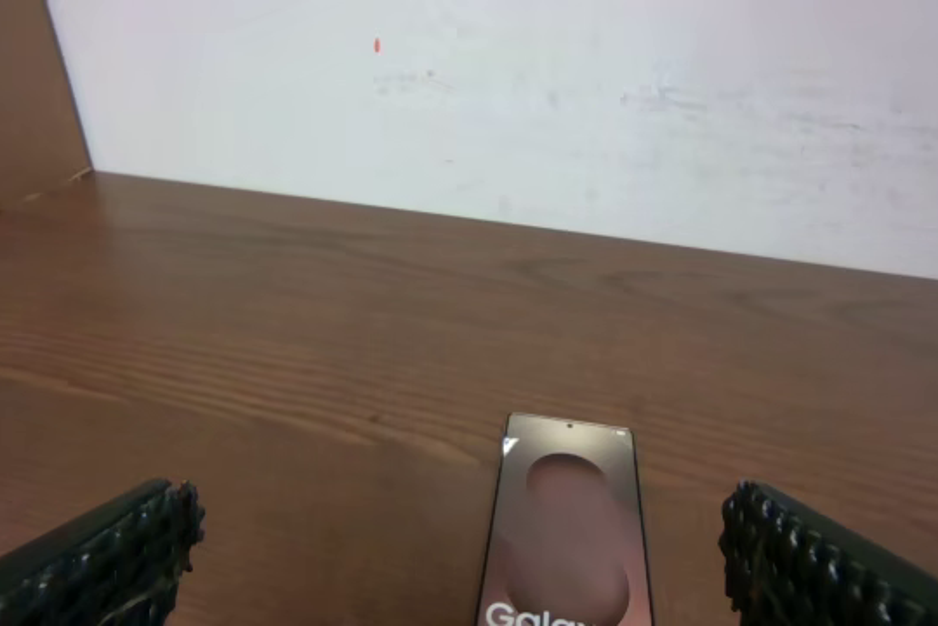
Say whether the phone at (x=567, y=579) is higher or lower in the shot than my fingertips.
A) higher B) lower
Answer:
B)
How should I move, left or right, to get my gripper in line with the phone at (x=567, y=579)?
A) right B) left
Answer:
A)
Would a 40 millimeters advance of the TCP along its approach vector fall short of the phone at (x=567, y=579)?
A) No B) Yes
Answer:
B)
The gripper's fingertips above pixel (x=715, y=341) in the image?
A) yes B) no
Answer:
B)
